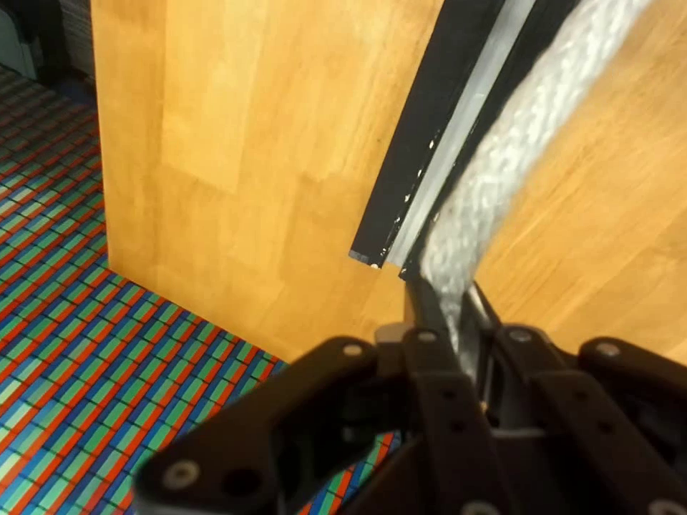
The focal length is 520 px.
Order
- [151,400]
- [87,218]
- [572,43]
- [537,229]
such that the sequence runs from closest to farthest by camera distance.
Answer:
[572,43], [537,229], [151,400], [87,218]

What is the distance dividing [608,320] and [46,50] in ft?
4.784

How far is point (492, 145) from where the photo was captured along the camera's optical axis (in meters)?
0.147

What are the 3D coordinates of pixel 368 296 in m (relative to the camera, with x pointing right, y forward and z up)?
(0.024, 0.501, -0.037)

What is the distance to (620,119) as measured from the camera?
0.316 metres

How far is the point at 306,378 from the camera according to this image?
4.29 inches

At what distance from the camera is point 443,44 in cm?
27.3

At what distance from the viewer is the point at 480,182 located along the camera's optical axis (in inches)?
5.82

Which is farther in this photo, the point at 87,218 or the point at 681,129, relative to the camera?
the point at 87,218

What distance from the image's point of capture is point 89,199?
1.102m

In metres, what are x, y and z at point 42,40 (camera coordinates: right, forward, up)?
(-0.749, 1.327, 0.542)

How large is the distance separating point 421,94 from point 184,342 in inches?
29.80

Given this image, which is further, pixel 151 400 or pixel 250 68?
pixel 151 400

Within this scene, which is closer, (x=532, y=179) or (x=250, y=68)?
(x=532, y=179)

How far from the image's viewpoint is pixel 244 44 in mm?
382

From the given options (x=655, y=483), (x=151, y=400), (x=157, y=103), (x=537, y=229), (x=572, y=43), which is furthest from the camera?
(x=151, y=400)

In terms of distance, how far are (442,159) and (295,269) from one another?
0.239 m

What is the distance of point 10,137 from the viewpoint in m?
1.173

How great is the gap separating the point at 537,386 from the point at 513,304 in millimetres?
356

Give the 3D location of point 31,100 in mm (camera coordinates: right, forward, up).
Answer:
(-742, 1265, 374)

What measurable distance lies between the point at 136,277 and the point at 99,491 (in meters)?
0.352

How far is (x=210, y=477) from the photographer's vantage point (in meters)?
0.083

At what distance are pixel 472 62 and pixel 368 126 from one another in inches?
4.82
